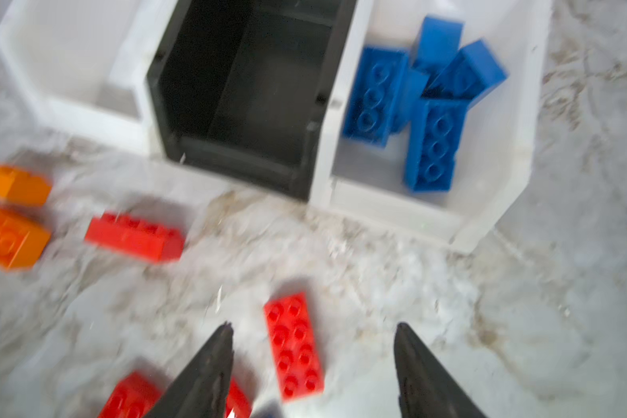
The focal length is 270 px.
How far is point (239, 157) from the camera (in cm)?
19.8
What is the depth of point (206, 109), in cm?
23.2
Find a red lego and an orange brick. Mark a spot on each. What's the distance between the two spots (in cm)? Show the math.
Red lego: pixel (289, 325), depth ≈ 20.1 cm
Orange brick: pixel (5, 182), depth ≈ 22.0 cm
Difference across the image ≈ 25.6 cm
Depth difference = 22.0 − 20.1 = 1.9 cm
Distance = √(difference across the image² + depth difference²) = √(25.6² + 1.9²) = 25.7 cm
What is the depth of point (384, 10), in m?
0.22
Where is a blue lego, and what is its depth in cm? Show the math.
Location: (437, 114)
Edge pixels: (409, 142), (457, 148)
Apparent span = √((457 − 409)² + (148 − 142)²) = 48 px
True span ≈ 3.9 cm
Distance = focal length × true span / apparent span = 270 × 3.9 / 48 = 21.9 cm
